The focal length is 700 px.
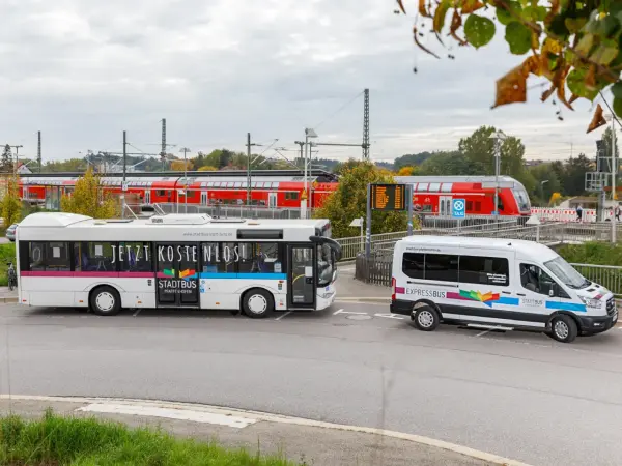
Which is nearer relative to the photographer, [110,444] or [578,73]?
[578,73]

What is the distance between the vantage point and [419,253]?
656 inches

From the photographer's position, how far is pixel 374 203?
24609 mm

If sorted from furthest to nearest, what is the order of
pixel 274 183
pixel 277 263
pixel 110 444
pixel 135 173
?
pixel 135 173 → pixel 274 183 → pixel 277 263 → pixel 110 444

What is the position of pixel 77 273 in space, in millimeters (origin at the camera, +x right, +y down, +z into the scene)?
(-6276, 1099, 18875)

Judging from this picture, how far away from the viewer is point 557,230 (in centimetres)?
3080

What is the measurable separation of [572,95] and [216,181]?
195 feet

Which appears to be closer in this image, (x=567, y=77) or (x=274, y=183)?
(x=567, y=77)

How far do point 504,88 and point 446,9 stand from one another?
487mm

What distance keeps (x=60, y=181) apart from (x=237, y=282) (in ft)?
191

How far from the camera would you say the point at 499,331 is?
1652cm

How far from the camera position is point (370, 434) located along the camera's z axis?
8.99 metres

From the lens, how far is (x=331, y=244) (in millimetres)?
18406

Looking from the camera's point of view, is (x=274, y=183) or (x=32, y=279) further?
(x=274, y=183)

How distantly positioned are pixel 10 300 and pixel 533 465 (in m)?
17.8

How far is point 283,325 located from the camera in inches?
684

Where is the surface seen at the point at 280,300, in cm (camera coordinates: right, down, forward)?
(-80, 177, 1828)

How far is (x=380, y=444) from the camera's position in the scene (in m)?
8.57

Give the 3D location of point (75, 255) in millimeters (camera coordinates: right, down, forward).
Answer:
(-6321, 597, 18844)

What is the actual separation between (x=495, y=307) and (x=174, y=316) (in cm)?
840

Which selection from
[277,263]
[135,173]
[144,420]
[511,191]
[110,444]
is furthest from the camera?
[135,173]

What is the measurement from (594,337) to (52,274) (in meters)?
13.7

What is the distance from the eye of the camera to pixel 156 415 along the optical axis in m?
9.70
